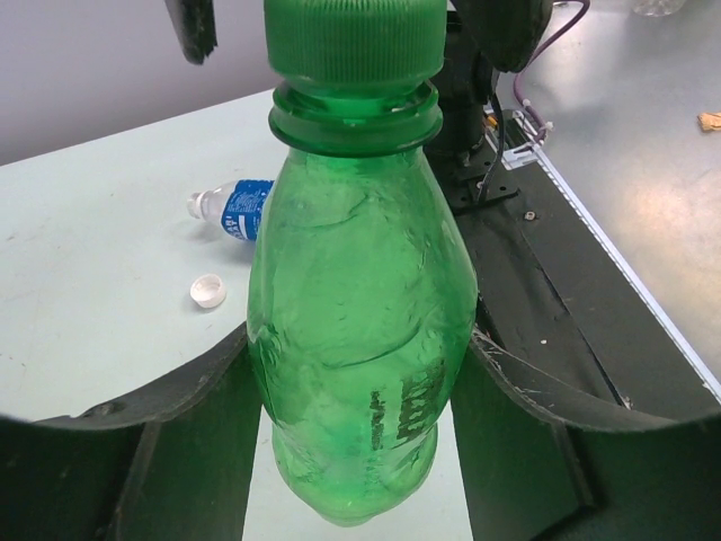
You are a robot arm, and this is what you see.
quick depth q: does the green cap at (327,44) need to go farther from the cam or closer to the cam to get to the blue label at (243,207)?

Farther

Relative position in the image: is the blue label at (243,207) right or left of the green bottle at (362,304)?

Left

In the image, is the green cap at (327,44) up or down from the green bottle at (362,304)?

Up

To land on the white cap at (208,287), should the green cap at (327,44) move up or down on screen?

Down

To reach the green cap at (327,44), which way would the white cap at (208,287) need to slide across the image, right or left?

Right

